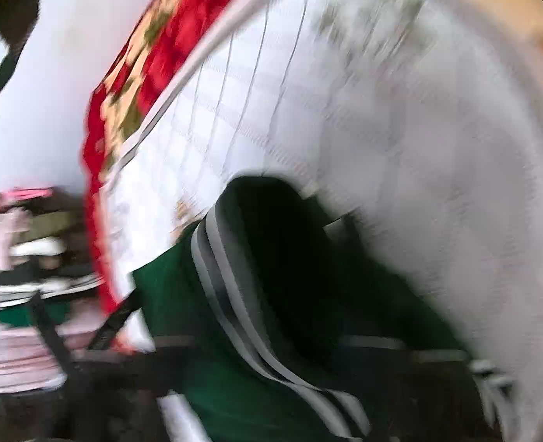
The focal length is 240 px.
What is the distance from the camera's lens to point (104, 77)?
69.0cm

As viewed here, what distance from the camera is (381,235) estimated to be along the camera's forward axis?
14.7 cm

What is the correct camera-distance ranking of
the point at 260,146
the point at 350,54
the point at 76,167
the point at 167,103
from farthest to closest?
the point at 76,167
the point at 167,103
the point at 260,146
the point at 350,54

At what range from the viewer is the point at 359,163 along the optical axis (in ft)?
0.507

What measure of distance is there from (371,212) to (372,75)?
4.06 inches

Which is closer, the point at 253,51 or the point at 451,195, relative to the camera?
the point at 451,195

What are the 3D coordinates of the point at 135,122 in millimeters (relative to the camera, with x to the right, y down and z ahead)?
(-287, -213, 418)

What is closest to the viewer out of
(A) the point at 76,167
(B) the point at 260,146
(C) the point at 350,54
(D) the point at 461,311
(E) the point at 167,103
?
(D) the point at 461,311

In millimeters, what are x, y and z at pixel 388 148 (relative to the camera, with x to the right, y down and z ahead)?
(78, -49, 141)

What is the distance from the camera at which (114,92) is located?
1.817ft

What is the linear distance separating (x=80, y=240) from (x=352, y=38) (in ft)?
6.592

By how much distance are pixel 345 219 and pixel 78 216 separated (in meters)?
2.121

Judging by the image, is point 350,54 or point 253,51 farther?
point 253,51

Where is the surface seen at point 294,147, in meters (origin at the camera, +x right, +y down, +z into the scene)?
(0.019, -0.059, 0.185)

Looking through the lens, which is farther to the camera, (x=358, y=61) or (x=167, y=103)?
(x=167, y=103)

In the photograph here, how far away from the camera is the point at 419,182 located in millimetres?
130

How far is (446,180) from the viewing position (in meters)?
0.119

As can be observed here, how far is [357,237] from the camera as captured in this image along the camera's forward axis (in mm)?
155

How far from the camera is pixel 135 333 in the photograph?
455mm

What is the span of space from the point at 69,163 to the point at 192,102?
1451 millimetres

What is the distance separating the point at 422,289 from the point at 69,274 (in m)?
1.718

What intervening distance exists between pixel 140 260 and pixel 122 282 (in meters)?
0.160

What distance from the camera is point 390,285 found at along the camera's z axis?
13.9 centimetres
